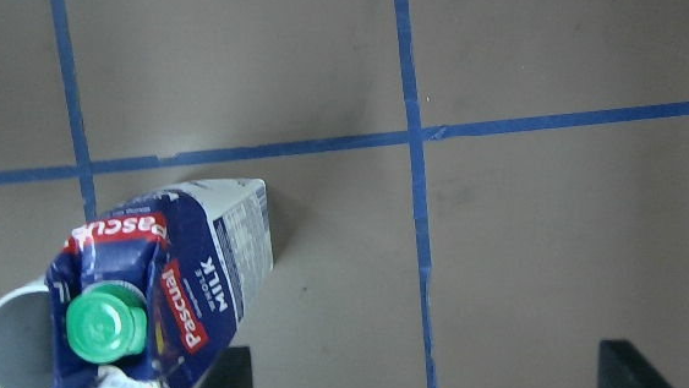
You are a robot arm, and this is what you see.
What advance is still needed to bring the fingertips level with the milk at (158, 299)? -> 8.6cm
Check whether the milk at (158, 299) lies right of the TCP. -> no
